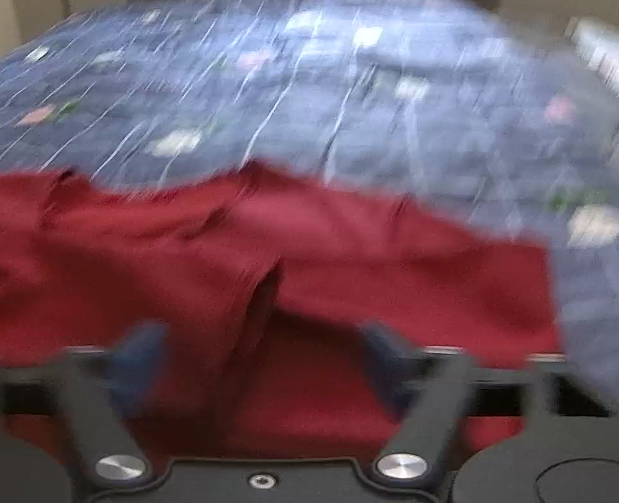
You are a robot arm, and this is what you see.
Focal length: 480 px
Which object has the greater depth, the spot at (54, 11) or the red garment located at (63, 258)?
A. the red garment located at (63, 258)
B. the spot at (54, 11)
-> B
Which object has the greater depth, the spot at (303, 324) or the quilt located at (321, 79)?
A. the quilt located at (321, 79)
B. the spot at (303, 324)
-> A
Which object has the greater depth, the spot at (551, 128) or the spot at (160, 215)?
A. the spot at (551, 128)
B. the spot at (160, 215)
-> A
Which object has the greater depth, the spot at (2, 387) or the spot at (479, 45)?
A. the spot at (479, 45)
B. the spot at (2, 387)
-> A
How far apart, point to point, are the red garment located at (63, 258) and the spot at (160, 215)?
A. 0.027 m
B. 0.078 m
C. 0.046 m
D. 0.133 m
-> B
Is the spot at (477, 60) at less than 1 m from the camera?
A. Yes
B. No
-> A
